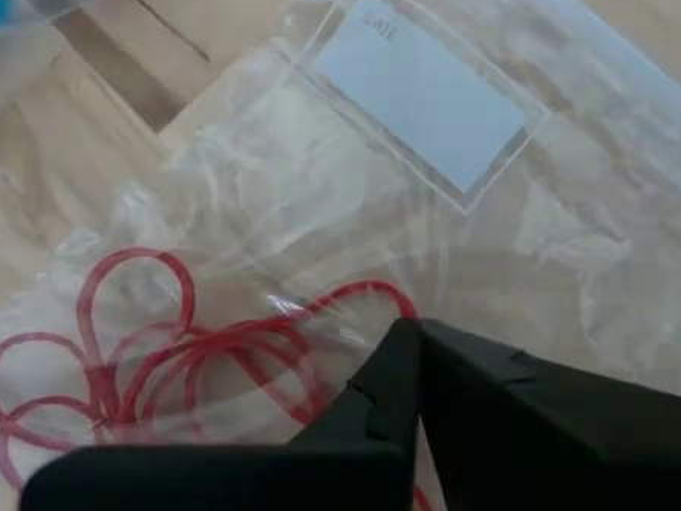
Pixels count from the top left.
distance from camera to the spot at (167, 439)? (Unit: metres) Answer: Maybe 0.114 metres.
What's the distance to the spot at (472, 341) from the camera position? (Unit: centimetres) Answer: 9.2 centimetres.
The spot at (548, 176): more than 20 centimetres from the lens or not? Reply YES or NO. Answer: NO
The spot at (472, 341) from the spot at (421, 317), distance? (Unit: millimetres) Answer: roughly 18 millimetres
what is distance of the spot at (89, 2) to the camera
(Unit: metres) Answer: The depth is 0.116 metres.
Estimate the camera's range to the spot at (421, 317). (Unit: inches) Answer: Estimated at 4.3 inches.
